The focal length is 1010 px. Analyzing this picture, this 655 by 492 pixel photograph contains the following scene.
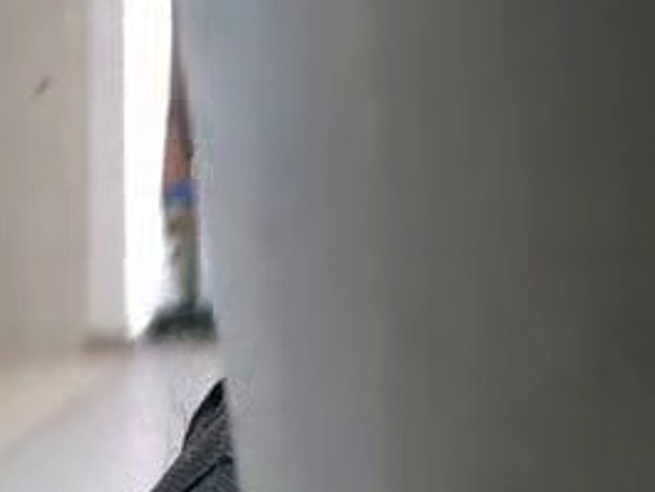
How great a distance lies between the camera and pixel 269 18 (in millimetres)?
50

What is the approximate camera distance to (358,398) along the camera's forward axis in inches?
2.15

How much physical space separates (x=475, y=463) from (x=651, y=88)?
22mm

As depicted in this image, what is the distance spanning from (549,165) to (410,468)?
19 millimetres

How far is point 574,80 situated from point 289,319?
0.022 m

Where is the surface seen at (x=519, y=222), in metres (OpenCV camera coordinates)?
(0.009, -0.001, 0.046)

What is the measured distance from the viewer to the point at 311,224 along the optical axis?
53mm

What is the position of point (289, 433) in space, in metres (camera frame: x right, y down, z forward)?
(-0.002, 0.011, 0.059)

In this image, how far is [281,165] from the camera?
0.173ft

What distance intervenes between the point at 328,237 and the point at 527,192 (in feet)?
0.037

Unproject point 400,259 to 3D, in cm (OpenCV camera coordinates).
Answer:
(0.4, 0.1, 5.0)

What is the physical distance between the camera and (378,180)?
0.049 meters

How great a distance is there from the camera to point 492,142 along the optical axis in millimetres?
46

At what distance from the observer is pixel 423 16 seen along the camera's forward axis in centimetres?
4.5

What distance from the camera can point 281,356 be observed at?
58 millimetres

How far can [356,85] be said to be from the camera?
0.157 ft
